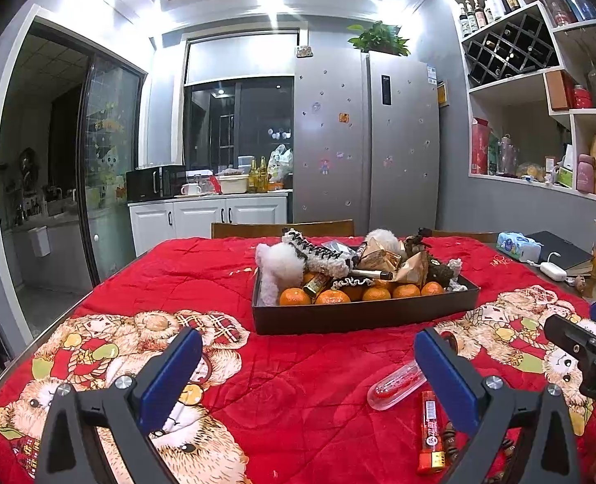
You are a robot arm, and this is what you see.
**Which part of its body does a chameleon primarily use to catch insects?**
Its long, sticky tongue.

**nearer the camera? the red bear-print blanket located at (307,383) or the shallow dark tray located at (365,315)**
The red bear-print blanket sits closer.

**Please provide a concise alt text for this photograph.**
Two gripper jaws face a tray of oranges and assorted items on a table covered with a red bear-print quilt.

**How far away does the red lighter located at (429,432) sit from the point where this was shot?**
The red lighter located at (429,432) sits about 12.7 cm away.

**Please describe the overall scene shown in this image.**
The image shows an indoor kitchen and dining area with a table covered by a red quilt printed with bears. A dark tray on the table holds oranges and various small items, and two black and blue gripper jaws extend from the foreground. In the background are white cabinets, a window, a grey refrigerator and shelves holding bottles.

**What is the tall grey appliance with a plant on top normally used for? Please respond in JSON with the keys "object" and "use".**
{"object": "refrigerator", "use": "keeping food and drinks cold"}

